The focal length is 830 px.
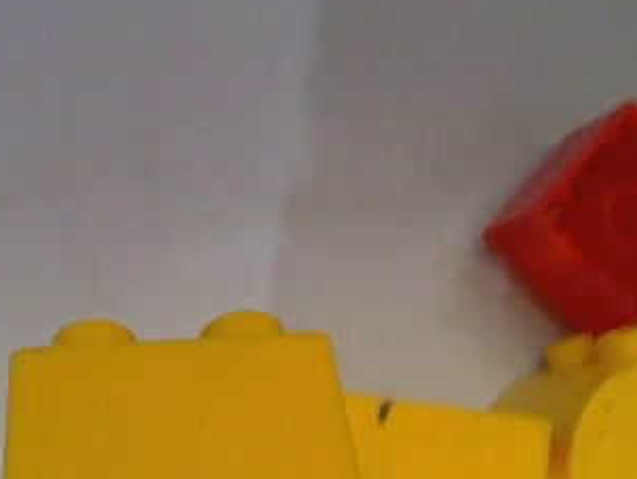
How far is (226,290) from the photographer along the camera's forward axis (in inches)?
6.35

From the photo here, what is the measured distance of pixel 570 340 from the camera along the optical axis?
17.0 cm

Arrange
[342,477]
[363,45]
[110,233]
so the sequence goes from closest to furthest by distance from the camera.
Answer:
[342,477] < [110,233] < [363,45]

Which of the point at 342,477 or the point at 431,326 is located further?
the point at 431,326

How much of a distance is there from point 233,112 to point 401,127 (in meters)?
0.036

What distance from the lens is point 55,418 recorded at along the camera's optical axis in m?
0.075

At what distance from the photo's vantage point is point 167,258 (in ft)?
0.522

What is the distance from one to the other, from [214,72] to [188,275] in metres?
0.042

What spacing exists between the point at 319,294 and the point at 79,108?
0.060m

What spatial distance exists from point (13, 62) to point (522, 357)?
118 mm

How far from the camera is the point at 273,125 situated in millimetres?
171

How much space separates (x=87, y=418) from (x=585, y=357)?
0.114 m

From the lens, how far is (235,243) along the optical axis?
6.45 inches

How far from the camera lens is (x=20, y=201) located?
0.153 meters

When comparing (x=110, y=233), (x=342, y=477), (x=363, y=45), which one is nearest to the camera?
(x=342, y=477)

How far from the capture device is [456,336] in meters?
0.174

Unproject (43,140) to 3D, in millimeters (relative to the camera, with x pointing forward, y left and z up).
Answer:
(156, 53, 19)

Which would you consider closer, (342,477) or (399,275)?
(342,477)

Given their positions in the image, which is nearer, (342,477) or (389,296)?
(342,477)

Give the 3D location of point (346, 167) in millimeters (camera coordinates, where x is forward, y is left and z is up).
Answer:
(174, -5, 14)

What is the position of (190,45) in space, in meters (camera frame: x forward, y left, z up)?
(0.169, 0.026, 0.039)

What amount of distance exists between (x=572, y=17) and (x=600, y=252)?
0.202ft

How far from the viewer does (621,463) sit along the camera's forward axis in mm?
145
